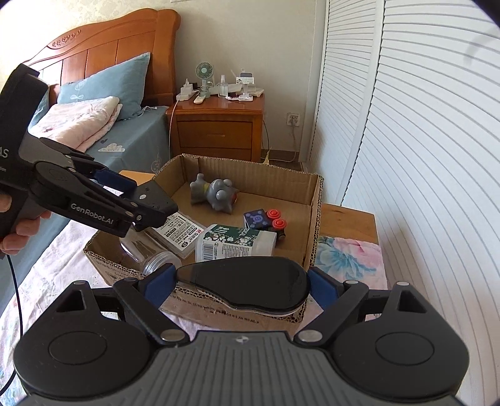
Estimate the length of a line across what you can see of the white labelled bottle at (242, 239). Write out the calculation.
Real span ~ 8.8 cm
Edges: (195, 244), (275, 237)
Apparent span = sqrt((275 - 195)**2 + (244 - 237)**2) = 80 px
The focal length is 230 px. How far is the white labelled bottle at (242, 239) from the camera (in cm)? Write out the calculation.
Distance from the camera = focal length * real span / apparent span = 230 * 8.8 / 80 = 25.3 cm
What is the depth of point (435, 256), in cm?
28.7
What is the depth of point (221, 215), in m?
0.368
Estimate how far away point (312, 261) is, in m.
0.224
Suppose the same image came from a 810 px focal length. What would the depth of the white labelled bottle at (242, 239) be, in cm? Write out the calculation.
Distance from the camera = focal length * real span / apparent span = 810 * 8.8 / 80 = 89.1 cm
